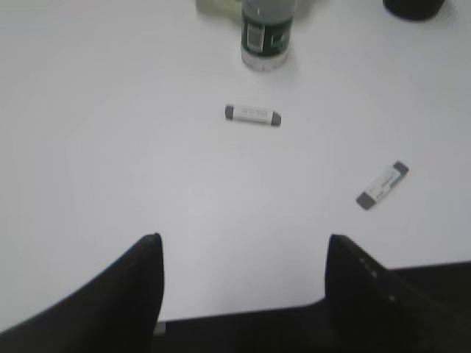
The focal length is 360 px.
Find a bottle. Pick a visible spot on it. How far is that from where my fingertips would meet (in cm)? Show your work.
Where the fingertips would meet: at (243, 269), depth ≈ 12.0 cm
Bottle: at (267, 18), depth ≈ 38.3 cm
Forward = object depth − fingertip depth = 38.3 − 12.0 = 26.3 cm
Right of the fingertips ≈ 3.1 cm
Down from the fingertips ≈ -18.7 cm
Straight-line distance = √(forward² + right² + down²) = √(26.3² + 3.1² + (-18.7)²) = 32.4 cm
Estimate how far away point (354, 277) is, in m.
0.09
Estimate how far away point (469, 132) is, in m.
0.41
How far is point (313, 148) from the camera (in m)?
0.40
